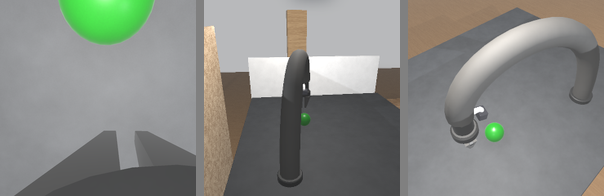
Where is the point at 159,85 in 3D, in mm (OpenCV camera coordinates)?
(61, -12, 159)

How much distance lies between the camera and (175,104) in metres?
0.162

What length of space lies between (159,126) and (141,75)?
0.059m

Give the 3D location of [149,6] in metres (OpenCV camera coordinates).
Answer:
(0.032, -0.057, 0.100)

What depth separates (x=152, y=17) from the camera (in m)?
0.144

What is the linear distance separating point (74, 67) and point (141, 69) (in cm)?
6.5

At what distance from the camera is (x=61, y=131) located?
0.181 m

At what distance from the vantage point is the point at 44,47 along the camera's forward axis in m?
0.160

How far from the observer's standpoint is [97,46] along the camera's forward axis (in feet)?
0.509

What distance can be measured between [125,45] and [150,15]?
1.31 inches

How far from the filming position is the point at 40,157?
19.2cm

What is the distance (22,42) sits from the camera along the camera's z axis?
16.0 centimetres

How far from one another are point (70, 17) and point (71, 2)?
1.1 centimetres

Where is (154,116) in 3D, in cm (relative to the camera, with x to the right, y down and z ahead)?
(6.0, 1.9, 16.8)

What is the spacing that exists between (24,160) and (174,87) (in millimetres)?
185

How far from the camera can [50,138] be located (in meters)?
0.184

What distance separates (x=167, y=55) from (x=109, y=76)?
0.059 metres

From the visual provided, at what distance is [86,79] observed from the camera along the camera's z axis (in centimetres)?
16.4
